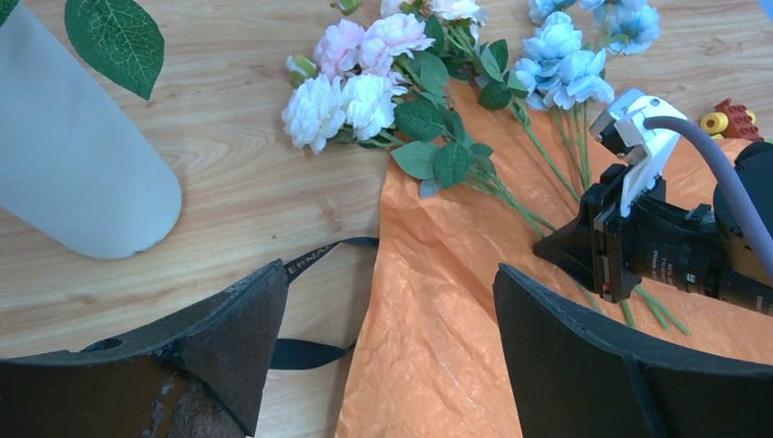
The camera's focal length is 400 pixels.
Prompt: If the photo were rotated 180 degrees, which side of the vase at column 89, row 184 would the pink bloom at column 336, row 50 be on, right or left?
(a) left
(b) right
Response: (a)

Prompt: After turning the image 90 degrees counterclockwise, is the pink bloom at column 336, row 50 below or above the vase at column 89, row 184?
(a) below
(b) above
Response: (b)

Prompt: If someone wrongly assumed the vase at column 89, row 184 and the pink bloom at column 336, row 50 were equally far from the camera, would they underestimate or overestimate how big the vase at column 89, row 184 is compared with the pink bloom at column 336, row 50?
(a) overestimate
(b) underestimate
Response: (a)

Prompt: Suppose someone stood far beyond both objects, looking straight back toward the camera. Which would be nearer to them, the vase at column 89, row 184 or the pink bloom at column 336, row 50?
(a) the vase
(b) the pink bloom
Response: (b)

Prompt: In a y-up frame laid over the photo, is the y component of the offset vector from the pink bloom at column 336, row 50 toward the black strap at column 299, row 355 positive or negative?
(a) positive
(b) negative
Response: (b)

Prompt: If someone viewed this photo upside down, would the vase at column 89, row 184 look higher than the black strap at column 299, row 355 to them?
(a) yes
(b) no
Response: (b)

